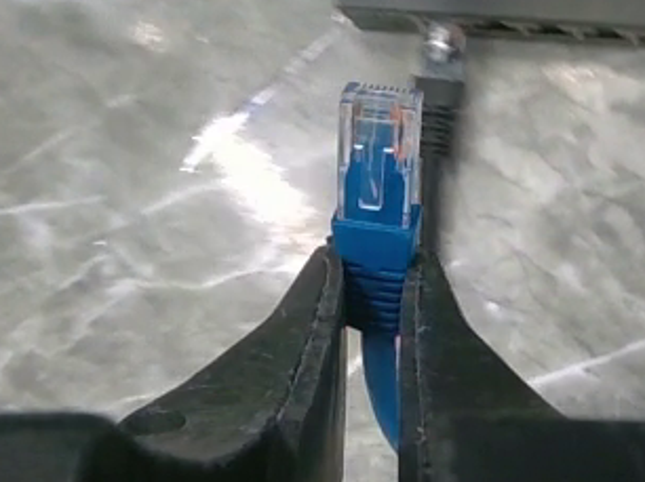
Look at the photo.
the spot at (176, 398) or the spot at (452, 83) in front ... spot at (176, 398)
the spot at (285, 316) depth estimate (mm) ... 111
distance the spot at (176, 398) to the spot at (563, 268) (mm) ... 163
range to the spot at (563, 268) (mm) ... 228
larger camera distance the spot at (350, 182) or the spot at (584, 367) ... spot at (584, 367)
